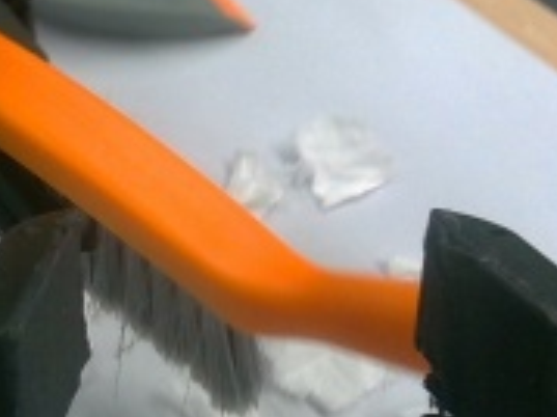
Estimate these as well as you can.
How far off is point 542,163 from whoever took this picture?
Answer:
39.2 centimeters
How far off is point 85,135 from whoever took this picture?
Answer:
14.6 centimeters
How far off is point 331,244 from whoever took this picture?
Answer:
32.2 centimeters
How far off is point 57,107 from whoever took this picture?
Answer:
14.8 centimeters
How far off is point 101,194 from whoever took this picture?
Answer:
14.3 centimeters
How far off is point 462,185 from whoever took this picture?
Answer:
36.8 centimeters
